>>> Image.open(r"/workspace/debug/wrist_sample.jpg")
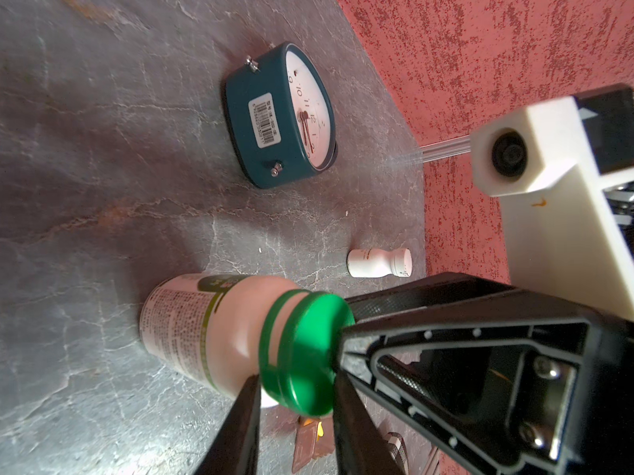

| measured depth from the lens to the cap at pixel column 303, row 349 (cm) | 9.0 |
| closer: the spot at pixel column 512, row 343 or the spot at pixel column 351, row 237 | spot at pixel column 512, row 343 |
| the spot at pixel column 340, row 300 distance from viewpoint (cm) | 10.6 |
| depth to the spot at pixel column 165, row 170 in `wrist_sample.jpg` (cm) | 15.8 |
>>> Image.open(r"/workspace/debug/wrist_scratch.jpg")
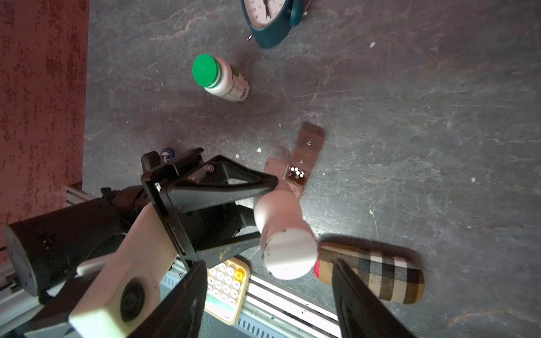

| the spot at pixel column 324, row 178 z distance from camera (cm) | 33.3 |
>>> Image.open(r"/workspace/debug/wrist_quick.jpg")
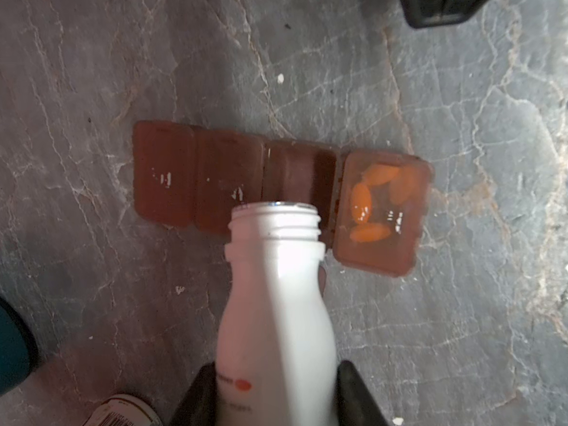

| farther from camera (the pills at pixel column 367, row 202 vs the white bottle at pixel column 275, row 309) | pills |
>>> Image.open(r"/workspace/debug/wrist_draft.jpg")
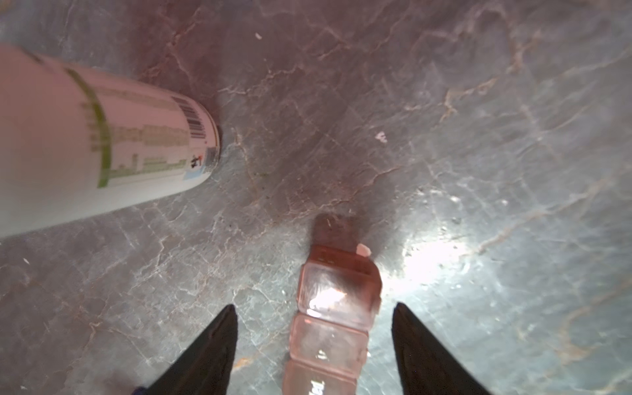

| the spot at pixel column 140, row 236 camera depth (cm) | 15.3 |
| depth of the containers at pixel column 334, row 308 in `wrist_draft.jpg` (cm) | 10.7 |
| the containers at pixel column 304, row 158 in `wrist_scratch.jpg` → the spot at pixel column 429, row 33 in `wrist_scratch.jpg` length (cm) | 23.9 |
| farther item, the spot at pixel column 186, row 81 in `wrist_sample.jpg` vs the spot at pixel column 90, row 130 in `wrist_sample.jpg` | spot at pixel column 186, row 81 in `wrist_sample.jpg` |
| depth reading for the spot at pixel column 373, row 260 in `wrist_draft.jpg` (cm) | 12.6 |
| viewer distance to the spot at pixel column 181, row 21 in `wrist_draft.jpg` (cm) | 12.0 |
